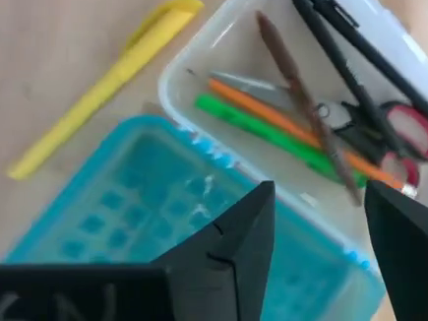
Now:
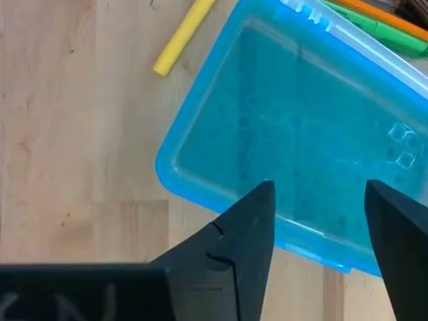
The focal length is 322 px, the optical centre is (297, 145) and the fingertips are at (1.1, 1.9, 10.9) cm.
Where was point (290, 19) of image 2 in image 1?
[190, 143]
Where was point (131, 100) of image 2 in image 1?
out of view
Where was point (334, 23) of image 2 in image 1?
[238, 161]
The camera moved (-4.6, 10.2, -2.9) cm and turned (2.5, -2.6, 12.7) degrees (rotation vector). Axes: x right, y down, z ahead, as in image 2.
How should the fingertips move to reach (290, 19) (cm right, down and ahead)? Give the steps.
Match in image 1: (190, 143)
Lens distortion: small
Corrected for the turn = (190, 143) rotated by (-2.5, 2.6, -12.7) degrees = (209, 179)
Shift in y = 179 - 19 = 160 px
Pixels from centre = 179 - 145 = 34 px
Depth = (focal length * move down - pixels from centre * move ahead) / shift = (322 * 10.2 - 34 * (-2.9)) / 160 = (3284.4 - (-98.6)) / 160 = 3383 / 160 = 21.1 cm
Right of the camera = (x - centre x) * depth / focal length = (290 - 297) * 21.1 / 322 = -0.5 cm
Down from the camera = (y - centre y) * depth / focal length = (19 - 145) * 21.1 / 322 = -8.3 cm
From the fingertips = (right, down, depth) - fingertips = (-0.5, -8.3, 21.1) - (1.1, 1.9, 10.9) = (-1.6, -10.2, 10.2) cm
Between the fingers? no
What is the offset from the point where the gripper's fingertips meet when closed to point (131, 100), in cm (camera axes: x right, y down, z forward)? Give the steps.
Match in image 1: out of view, so can't triangulate
Depth by eye: about 20.3 cm
Right of the camera = (x - centre x) * depth / focal length = (131 - 297) * 20.3 / 322 = -10.5 cm
Down from the camera = (y - centre y) * depth / focal length = (100 - 145) * 20.3 / 322 = -2.8 cm
From the fingertips = (right, down, depth) - fingertips = (-10.5, -2.8, 20.3) - (1.1, 1.9, 10.9) = (-11.6, -4.7, 9.4) cm
Between the fingers? no
